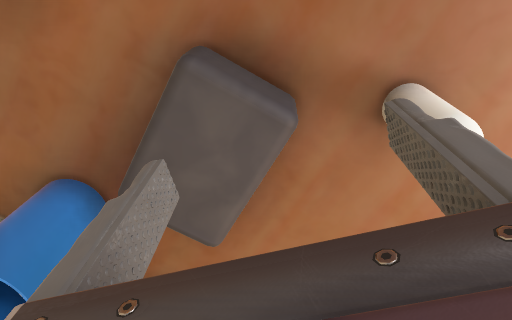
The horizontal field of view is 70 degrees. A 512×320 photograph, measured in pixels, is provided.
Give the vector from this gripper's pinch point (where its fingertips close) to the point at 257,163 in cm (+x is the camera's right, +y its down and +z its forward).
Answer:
(-0.9, 0.6, 6.9)

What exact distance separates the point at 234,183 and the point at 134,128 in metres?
0.11

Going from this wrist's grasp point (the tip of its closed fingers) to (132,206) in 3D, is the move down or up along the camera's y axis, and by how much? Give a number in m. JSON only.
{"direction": "down", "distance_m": 0.022}

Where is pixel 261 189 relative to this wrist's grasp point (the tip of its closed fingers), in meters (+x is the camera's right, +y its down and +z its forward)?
(-0.005, 0.030, 0.140)

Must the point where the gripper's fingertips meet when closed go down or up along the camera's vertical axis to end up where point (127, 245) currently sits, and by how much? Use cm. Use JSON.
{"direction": "down", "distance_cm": 3.5}

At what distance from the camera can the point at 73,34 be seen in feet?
0.91

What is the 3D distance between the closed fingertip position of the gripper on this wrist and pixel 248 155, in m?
0.07

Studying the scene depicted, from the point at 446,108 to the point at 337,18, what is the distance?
0.327 feet

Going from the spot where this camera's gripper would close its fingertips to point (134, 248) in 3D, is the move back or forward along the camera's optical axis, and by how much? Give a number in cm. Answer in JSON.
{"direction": "back", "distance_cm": 4.6}

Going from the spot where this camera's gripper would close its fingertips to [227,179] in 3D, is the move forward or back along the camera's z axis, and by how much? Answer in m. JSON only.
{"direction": "forward", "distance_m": 0.075}

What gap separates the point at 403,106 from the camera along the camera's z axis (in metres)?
0.16

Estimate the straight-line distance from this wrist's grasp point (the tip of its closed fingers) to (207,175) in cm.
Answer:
8.8

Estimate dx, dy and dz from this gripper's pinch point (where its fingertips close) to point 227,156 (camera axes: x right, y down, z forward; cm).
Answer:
(-2.9, 0.1, 6.8)

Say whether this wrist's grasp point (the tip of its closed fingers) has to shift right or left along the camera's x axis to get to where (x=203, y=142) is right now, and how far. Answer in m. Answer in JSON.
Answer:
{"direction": "left", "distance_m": 0.045}

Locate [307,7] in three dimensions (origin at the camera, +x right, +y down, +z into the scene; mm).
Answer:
(37, -108, 261)

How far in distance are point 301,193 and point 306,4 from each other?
15.4 cm

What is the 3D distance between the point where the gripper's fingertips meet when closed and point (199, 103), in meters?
0.08

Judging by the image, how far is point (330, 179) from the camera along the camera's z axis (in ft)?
1.04

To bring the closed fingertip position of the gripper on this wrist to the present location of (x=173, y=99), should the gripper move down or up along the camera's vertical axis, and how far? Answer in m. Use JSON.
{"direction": "up", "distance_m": 0.036}

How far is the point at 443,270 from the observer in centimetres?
5.9
